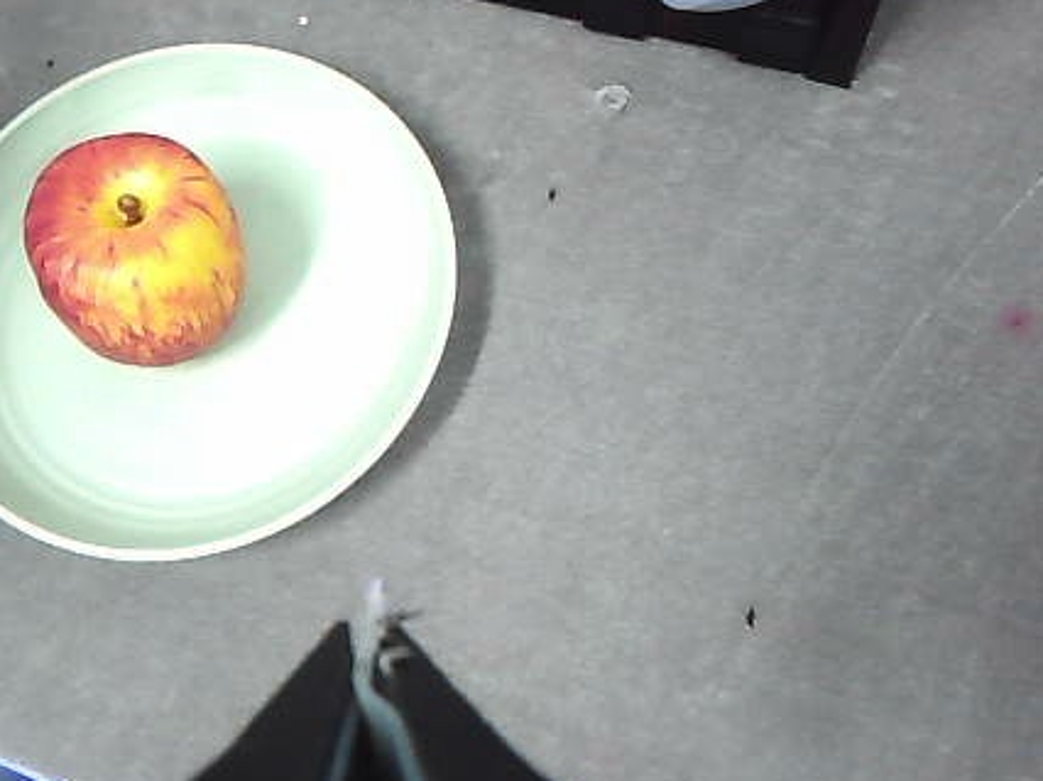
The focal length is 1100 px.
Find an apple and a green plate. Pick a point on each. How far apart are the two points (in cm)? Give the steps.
Apple: at (130, 221), depth ≈ 35.9 cm
Green plate: at (194, 456), depth ≈ 38.6 cm
Gap across the image ≈ 7.9 cm
Depth gap = 38.6 − 35.9 = 2.7 cm
Distance = √(gap across the image² + depth gap²) = √(7.9² + 2.7²) = 8.3 cm
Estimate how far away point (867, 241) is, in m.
0.379
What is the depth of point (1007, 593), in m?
0.336
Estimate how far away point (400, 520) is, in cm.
37.4
